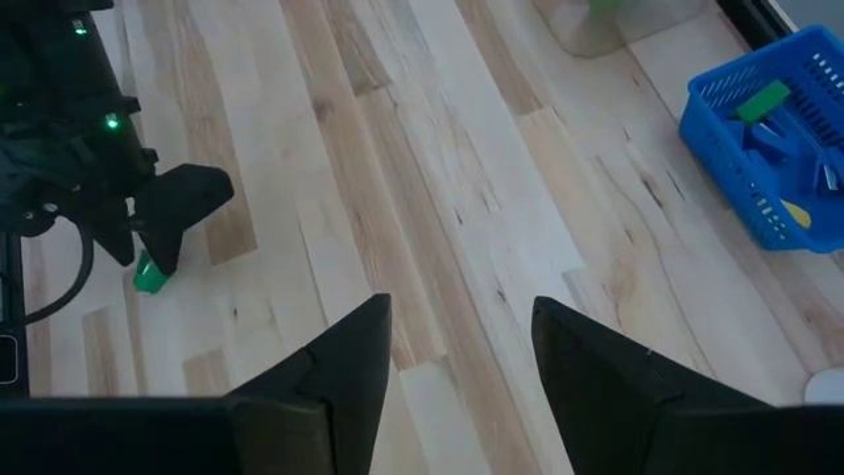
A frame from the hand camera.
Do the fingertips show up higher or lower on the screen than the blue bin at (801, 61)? lower
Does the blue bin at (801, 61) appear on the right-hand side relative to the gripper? yes
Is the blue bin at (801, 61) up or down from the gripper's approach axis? up
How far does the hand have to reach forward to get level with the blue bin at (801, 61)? 27.3cm
